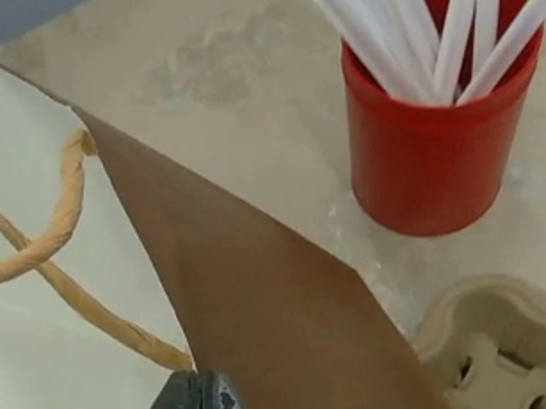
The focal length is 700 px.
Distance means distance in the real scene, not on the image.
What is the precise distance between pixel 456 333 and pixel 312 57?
0.283 m

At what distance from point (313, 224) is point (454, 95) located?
13.4 centimetres

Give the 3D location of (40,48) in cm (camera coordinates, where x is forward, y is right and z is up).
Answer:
(65.7, -21.7, 14.4)

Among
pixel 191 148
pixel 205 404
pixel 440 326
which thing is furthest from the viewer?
pixel 191 148

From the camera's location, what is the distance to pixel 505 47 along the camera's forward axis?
0.400m

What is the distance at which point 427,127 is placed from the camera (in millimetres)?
400

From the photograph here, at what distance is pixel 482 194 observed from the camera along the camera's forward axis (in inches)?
18.79

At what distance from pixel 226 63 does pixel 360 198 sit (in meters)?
0.181

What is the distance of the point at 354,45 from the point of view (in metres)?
0.407

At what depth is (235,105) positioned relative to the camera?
0.589 meters

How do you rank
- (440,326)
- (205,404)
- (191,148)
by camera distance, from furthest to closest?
(191,148) > (440,326) > (205,404)

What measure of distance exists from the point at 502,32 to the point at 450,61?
3.1 cm

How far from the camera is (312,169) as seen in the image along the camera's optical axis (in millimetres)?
548

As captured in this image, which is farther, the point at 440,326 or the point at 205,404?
the point at 440,326

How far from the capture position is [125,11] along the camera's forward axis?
66.1 cm

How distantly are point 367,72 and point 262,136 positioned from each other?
15.7cm

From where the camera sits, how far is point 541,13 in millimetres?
383

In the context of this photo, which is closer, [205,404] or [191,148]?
[205,404]

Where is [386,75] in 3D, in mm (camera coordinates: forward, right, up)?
(419, 64, 72)

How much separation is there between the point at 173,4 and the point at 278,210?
23.9 cm

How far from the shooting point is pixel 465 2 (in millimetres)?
422

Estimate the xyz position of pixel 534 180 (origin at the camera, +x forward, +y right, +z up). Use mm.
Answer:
(517, 183, 15)
